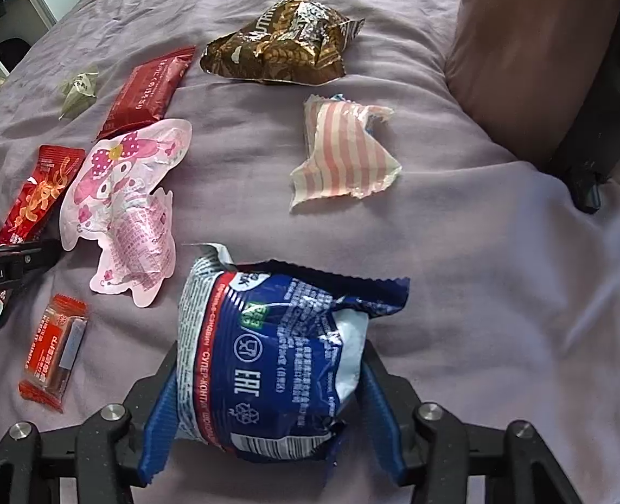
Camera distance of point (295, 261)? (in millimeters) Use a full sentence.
Seen from the camera, point (295, 261) lies at a depth of 132 mm.
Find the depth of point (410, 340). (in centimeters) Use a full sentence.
In this image, the depth of point (410, 340) is roughly 11.7 cm.
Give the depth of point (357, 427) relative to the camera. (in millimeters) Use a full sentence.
Point (357, 427) sits 107 mm from the camera.
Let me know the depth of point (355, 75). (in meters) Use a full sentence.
Point (355, 75) lies at roughly 0.178 m from the camera.
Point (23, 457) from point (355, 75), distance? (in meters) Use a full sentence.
A string stretched from point (23, 457) to point (355, 75) would measure 0.223 m.
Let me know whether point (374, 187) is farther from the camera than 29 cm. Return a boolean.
false
